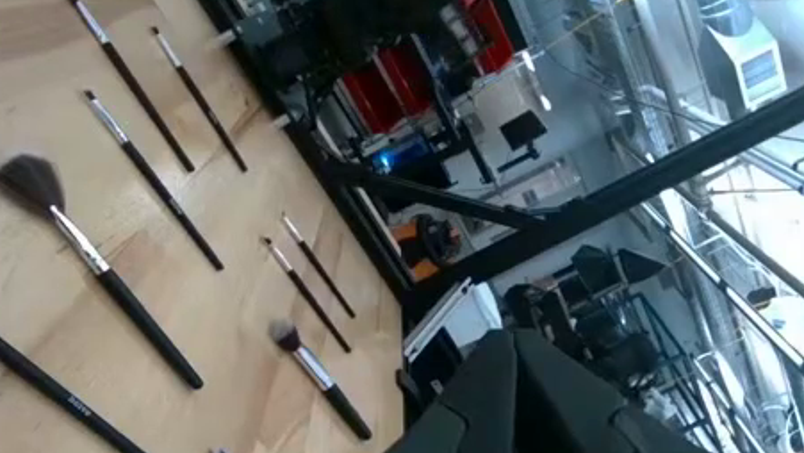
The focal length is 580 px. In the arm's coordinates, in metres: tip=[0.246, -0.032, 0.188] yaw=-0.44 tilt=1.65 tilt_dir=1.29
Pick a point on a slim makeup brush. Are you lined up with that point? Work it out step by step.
Slim makeup brush: pixel (24, 177)
Going straight down, the gripper lands: below the picture
Error right in the picture ≈ -0.129 m
Error up in the picture ≈ 0.179 m
Picture right, in the arm's axes = (cos(yaw), sin(yaw)) = (cos(-0.44), sin(-0.44)) = (0.905, -0.426)
Picture up, in the arm's axes = (-sin(yaw), cos(yaw)) = (0.426, 0.905)
Move = error right * picture right + error up * picture up = -0.129 * (0.905, -0.426) + 0.179 * (0.426, 0.905) = (-0.040, 0.217) m
Target = tip + move = (0.246, -0.032) + (-0.040, 0.217) = (0.206, 0.185) m
Distance to move = sqrt((-0.040)^2 + 0.217^2) = 0.221 m
Lined up (within 0.02 m)? 0.221 >= 0.02, so no
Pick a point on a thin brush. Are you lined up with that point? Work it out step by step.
Thin brush: pixel (75, 2)
Going straight down, the gripper lands: below the picture
Error right in the picture ≈ -0.256 m
Error up in the picture ≈ 0.317 m
Picture right, in the arm's axes = (cos(yaw), sin(yaw)) = (cos(-0.44), sin(-0.44)) = (0.905, -0.426)
Picture up, in the arm's axes = (-sin(yaw), cos(yaw)) = (0.426, 0.905)
Move = error right * picture right + error up * picture up = -0.256 * (0.905, -0.426) + 0.317 * (0.426, 0.905) = (-0.097, 0.396) m
Target = tip + move = (0.246, -0.032) + (-0.097, 0.396) = (0.149, 0.364) m
Distance to move = sqrt((-0.097)^2 + 0.396^2) = 0.408 m
Lined up (within 0.02 m)? 0.408 >= 0.02, so no
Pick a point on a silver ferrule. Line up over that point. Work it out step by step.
Silver ferrule: pixel (72, 234)
Going straight down, the gripper lands: below the picture
Error right in the picture ≈ -0.096 m
Error up in the picture ≈ 0.188 m
Picture right, in the arm's axes = (cos(yaw), sin(yaw)) = (cos(-0.44), sin(-0.44)) = (0.905, -0.426)
Picture up, in the arm's axes = (-sin(yaw), cos(yaw)) = (0.426, 0.905)
Move = error right * picture right + error up * picture up = -0.096 * (0.905, -0.426) + 0.188 * (0.426, 0.905) = (-0.007, 0.211) m
Target = tip + move = (0.246, -0.032) + (-0.007, 0.211) = (0.239, 0.179) m
Distance to move = sqrt((-0.007)^2 + 0.211^2) = 0.211 m
Lined up before moving (within 0.02 m)? 0.211 >= 0.02, so no
